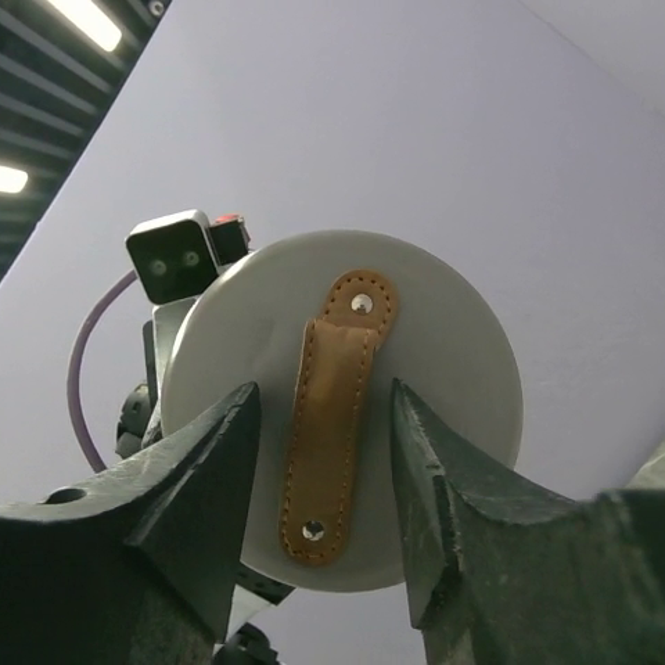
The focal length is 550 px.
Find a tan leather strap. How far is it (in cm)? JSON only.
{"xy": [341, 340], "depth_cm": 14.3}
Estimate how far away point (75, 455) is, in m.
0.789
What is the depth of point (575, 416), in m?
0.778
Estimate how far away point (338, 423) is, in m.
0.144
